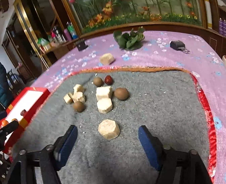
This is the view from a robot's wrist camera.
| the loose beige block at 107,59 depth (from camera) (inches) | 13 |
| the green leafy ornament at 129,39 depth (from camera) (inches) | 15 |
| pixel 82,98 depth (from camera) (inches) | 9 |
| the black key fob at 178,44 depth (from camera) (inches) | 12 |
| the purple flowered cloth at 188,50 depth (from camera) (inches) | 11 |
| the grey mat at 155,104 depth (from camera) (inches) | 7 |
